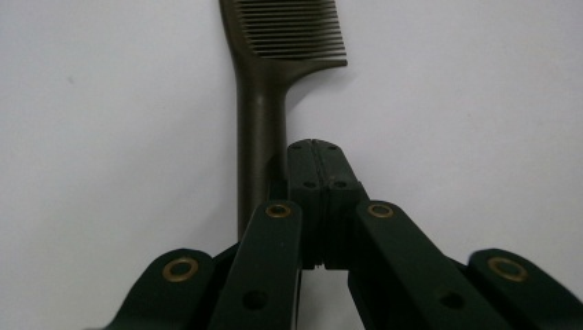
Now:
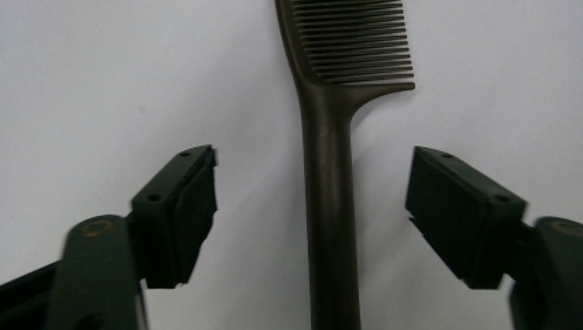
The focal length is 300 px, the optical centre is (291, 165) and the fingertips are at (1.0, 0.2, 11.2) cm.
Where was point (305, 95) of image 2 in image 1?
[242, 65]
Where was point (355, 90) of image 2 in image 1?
[290, 64]
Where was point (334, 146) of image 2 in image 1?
[268, 112]
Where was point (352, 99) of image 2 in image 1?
[287, 73]
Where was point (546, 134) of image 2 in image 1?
[468, 121]
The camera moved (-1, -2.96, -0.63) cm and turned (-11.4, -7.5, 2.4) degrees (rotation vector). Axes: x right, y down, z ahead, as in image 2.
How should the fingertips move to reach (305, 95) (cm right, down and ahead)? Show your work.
Same point in image 1: (242, 65)
Lens distortion: small
With the camera's turn undone = (242, 65) rotated by (11.4, 7.5, -2.4) degrees = (273, -3)
Parallax in y = -3 − 95 = -98 px
Pixels from centre = -3 − 165 = -168 px
Depth = (focal length × move down − pixels from centre × move ahead) / parallax = (300 × (-2.96) − (-168) × (-0.63)) / (-98) = (-888 − 105.84) / (-98) = -993.84 / (-98) = 10.1 cm
Right of the camera = (x − centre x) × depth / focal length = (305 − 291) × 10.1 / 300 = 0.5 cm
Down from the camera = (y − centre y) × depth / focal length = (95 − 165) × 10.1 / 300 = -2.4 cm
From the fingertips = (right, down, depth) − fingertips = (0.5, -2.4, 10.1) − (1.0, 0.2, 11.2) = (-0.5, -2.6, -1.1) cm
If I closed now, would that point be between the fingertips? no
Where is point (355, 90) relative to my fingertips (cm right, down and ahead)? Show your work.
Same point in image 1: (290, 64)
Lens distortion: small
With the camera's turn undone = (290, 64) rotated by (11.4, 7.5, -2.4) degrees = (325, -10)
Parallax in y = -10 − 90 = -100 px
Pixels from centre = -10 − 165 = -175 px
Depth = (focal length × move down − pixels from centre × move ahead) / parallax = (300 × (-2.96) − (-175) × (-0.63)) / (-100) = (-888 − 110.25) / (-100) = -998.25 / (-100) = 10.0 cm
Right of the camera = (x − centre x) × depth / focal length = (355 − 291) × 10.0 / 300 = 2.1 cm
Down from the camera = (y − centre y) × depth / focal length = (90 − 165) × 10.0 / 300 = -2.5 cm
From the fingertips = (right, down, depth) − fingertips = (2.1, -2.5, 10.0) − (1.0, 0.2, 11.2) = (1.1, -2.7, -1.2) cm
If I closed now, would that point be between the fingertips? no
